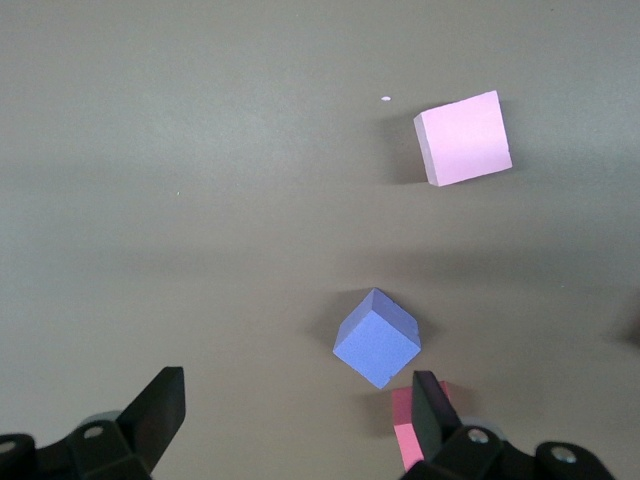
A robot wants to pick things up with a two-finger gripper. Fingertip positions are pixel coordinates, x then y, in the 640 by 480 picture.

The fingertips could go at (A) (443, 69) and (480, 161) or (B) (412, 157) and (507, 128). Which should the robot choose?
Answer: B

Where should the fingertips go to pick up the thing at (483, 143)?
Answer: [[412, 154], [506, 127]]

